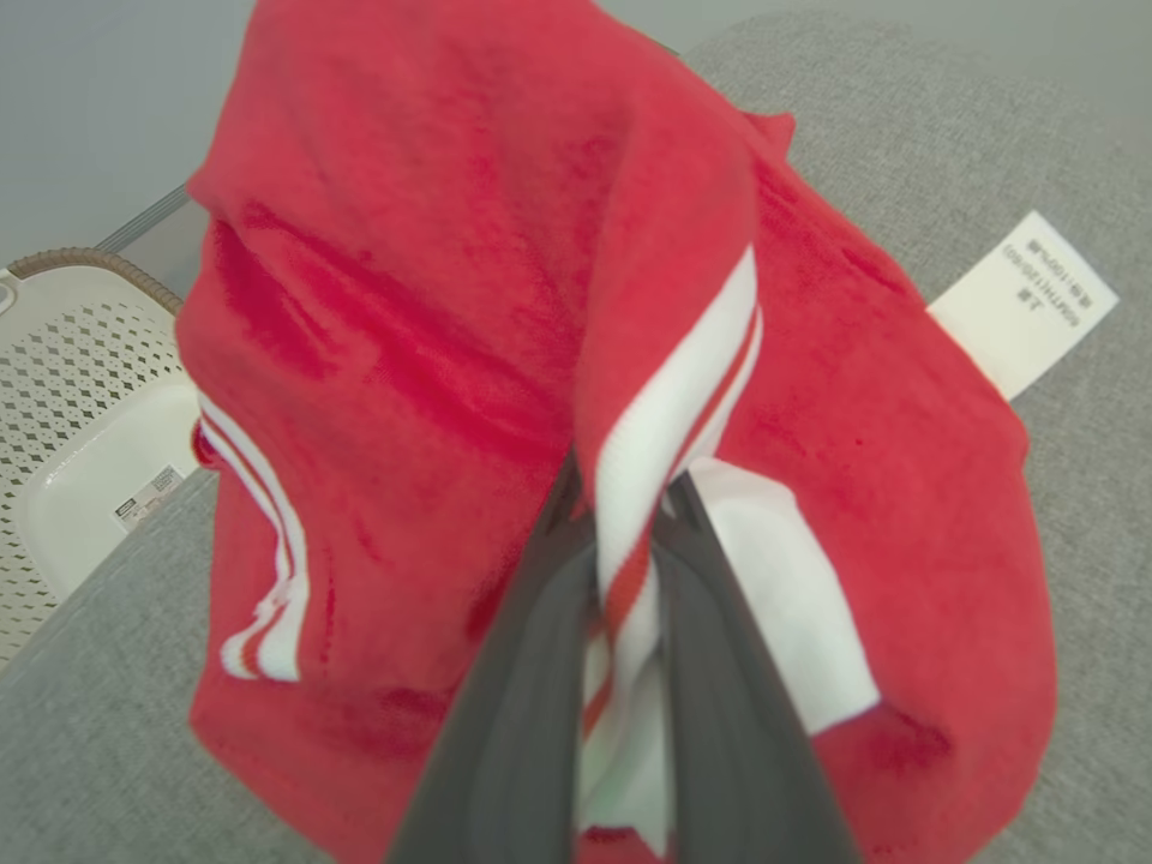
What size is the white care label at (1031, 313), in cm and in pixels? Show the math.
Actual size ≈ 2.5 cm
Endpoints: (980, 259), (1067, 352)
Size in the image = sqrt((1067 - 980)^2 + (352 - 259)^2) = 127 px
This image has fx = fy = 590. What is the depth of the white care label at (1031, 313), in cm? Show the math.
Depth = focal length * actual size / size in the image = 590 * 2.5 / 127 = 11.6 cm
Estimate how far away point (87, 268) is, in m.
0.410
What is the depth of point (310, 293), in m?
0.131
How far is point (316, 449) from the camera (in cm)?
12.4
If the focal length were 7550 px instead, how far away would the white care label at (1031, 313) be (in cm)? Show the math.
Depth = focal length * actual size / size in the image = 7550 * 2.5 / 127 = 148.6 cm
